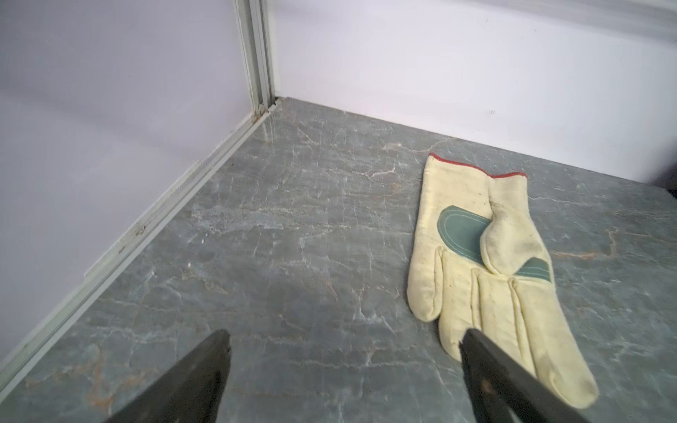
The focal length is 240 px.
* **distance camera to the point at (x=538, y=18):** 0.314 m
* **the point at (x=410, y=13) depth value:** 0.340 m
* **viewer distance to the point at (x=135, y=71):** 0.245 m
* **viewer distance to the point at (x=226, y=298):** 0.199 m
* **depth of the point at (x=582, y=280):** 0.247 m
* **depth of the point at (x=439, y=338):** 0.196 m
